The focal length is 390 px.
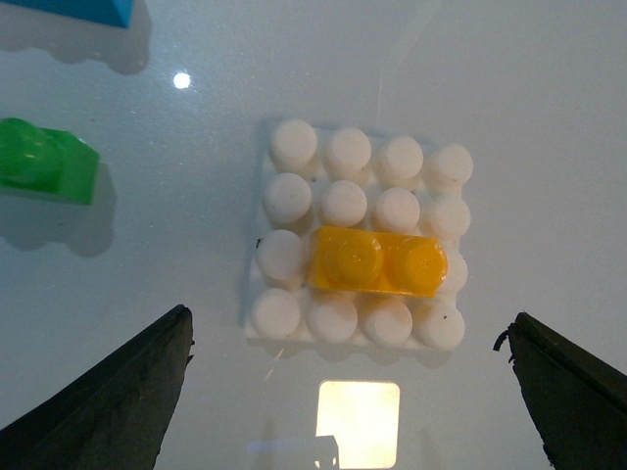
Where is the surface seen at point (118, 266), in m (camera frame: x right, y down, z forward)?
(-0.112, 0.015, 0.225)

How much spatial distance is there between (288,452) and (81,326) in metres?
0.139

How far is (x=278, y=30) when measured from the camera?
0.253m

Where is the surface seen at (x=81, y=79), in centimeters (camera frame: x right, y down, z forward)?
(-13.7, -9.5, 22.9)

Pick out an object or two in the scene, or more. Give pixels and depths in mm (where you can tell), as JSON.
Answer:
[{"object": "blue brick", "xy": [83, 9]}, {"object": "yellow block", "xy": [379, 261], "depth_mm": 185}, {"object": "green brick", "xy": [46, 162], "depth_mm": 175}]

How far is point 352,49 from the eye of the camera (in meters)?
0.259

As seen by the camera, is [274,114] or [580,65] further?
[580,65]

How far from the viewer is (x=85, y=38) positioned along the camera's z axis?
0.231 meters

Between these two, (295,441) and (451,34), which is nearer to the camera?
(295,441)

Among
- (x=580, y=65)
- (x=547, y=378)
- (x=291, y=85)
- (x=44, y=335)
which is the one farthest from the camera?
(x=580, y=65)

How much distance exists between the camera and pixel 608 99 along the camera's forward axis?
0.287 m

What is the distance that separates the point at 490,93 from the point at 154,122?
0.226m

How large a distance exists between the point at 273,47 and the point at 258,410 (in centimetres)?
22.6

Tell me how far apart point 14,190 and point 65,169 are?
0.088 feet

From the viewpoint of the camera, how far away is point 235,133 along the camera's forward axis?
0.242 metres

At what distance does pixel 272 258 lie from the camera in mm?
212

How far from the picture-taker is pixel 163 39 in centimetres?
24.0

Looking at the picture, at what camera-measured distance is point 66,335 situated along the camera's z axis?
21.7 centimetres
